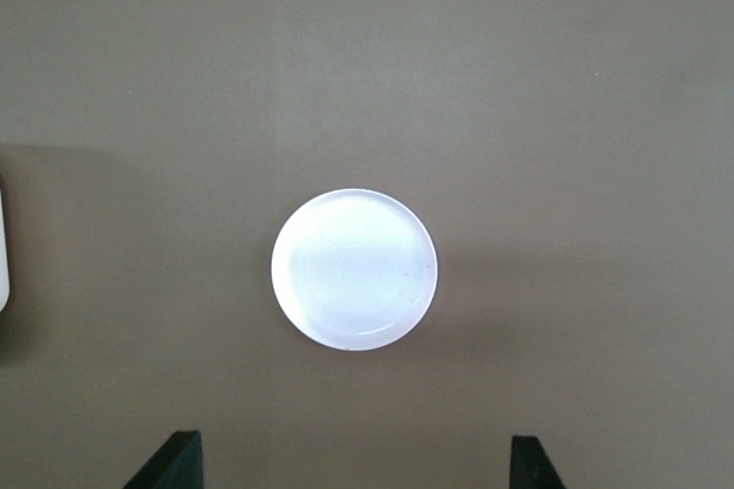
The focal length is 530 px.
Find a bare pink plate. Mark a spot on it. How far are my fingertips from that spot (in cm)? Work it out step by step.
Where the fingertips would meet: at (361, 447), depth ≈ 16.4 cm
Bare pink plate: at (354, 268), depth ≈ 60.4 cm
Ahead = object depth - fingertip depth = 60.4 - 16.4 = 44.0 cm
Right of the fingertips ≈ -3.7 cm
Down from the fingertips ≈ -4.6 cm
Straight-line distance = √(ahead² + right² + down²) = √(44.0² + (-3.7)² + (-4.6)²) = 44.4 cm
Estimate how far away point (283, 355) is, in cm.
62.3
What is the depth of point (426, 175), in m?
0.588
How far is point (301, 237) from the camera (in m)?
0.595
